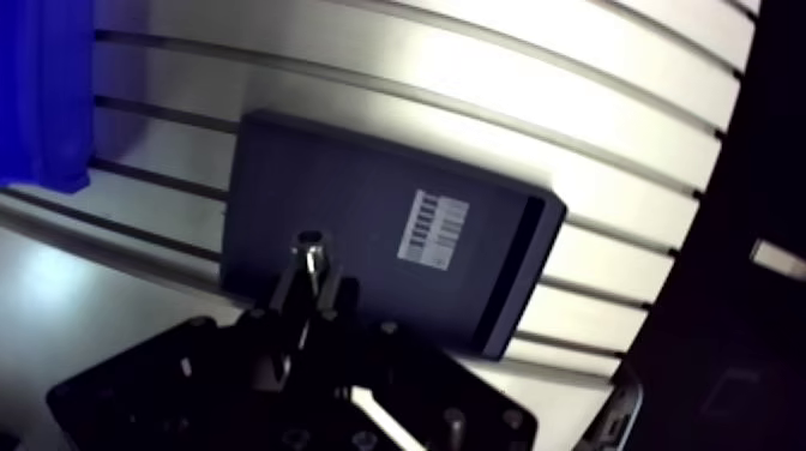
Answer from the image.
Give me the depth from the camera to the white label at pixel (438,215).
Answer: It's roughly 0.304 m from the lens.
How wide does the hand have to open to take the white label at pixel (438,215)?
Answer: I'd estimate 0.036 m.
